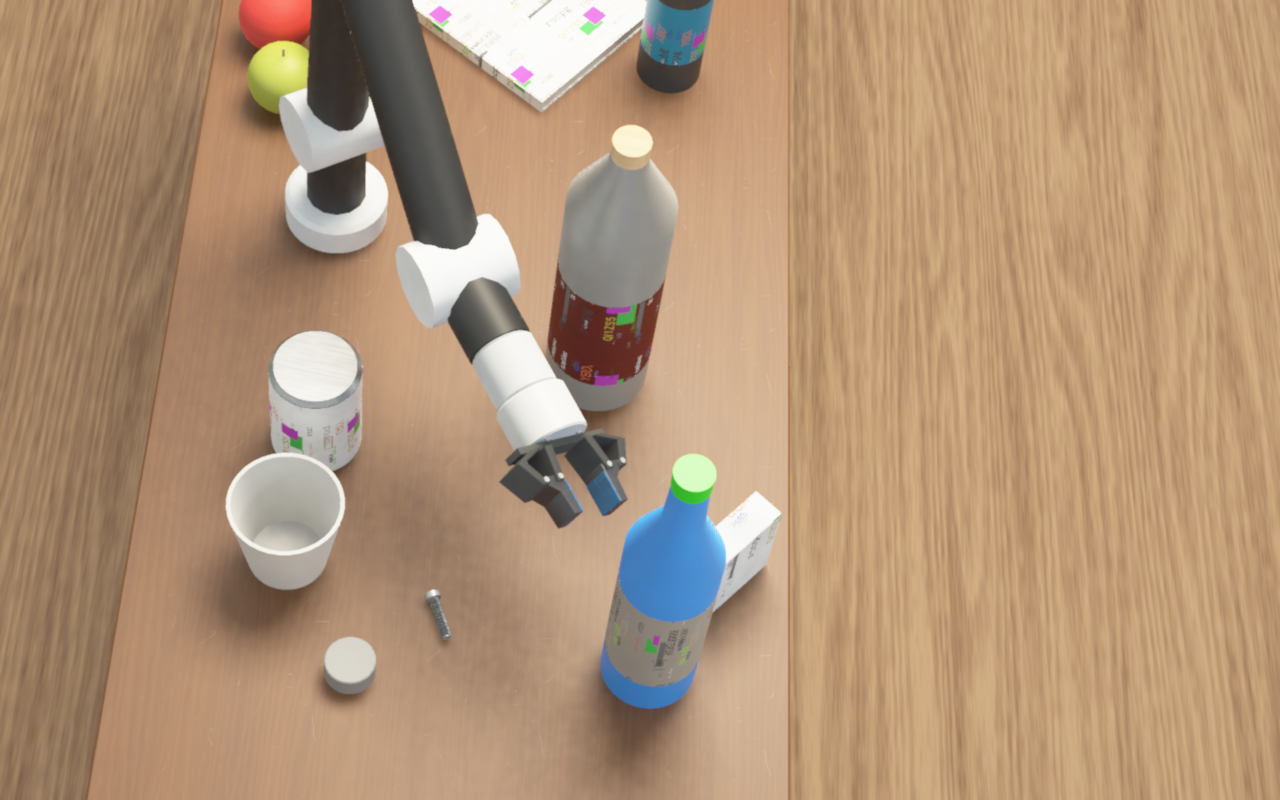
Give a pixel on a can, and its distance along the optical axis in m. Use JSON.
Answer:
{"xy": [316, 397], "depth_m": 1.866}

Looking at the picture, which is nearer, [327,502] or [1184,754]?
[327,502]

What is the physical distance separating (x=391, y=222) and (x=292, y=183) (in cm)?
9.4

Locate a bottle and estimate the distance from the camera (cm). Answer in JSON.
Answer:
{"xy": [611, 273], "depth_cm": 184.7}

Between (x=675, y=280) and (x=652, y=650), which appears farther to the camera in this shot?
(x=675, y=280)

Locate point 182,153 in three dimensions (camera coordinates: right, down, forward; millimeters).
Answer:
(-608, -328, 3165)

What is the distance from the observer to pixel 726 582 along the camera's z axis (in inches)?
74.54

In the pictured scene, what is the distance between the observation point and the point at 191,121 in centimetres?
319.5

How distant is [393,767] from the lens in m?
1.82

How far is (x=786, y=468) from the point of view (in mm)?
2006

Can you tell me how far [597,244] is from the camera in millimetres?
1822

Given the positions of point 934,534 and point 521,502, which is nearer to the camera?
point 521,502

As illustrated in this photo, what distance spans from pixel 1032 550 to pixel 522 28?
1105 millimetres

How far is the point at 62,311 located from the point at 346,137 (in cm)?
116.6

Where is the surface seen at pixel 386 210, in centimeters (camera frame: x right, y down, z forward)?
(-22.2, -16.6, 208.4)

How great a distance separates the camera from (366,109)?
6.422 feet

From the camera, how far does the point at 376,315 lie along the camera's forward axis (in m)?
2.04

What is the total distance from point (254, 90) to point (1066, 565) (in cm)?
131.2

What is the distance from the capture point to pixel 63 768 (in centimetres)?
268.7
